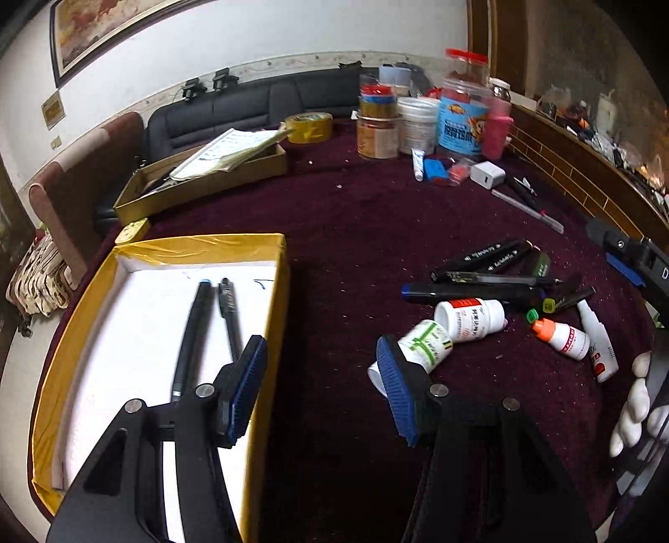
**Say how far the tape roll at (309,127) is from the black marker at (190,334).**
47 centimeters

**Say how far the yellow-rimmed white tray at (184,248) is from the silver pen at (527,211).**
48 centimeters

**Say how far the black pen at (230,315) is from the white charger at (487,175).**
43 centimeters

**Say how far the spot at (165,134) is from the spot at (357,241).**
153 centimeters

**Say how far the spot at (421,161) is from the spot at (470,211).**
14 centimeters

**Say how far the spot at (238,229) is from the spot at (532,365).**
36 centimeters

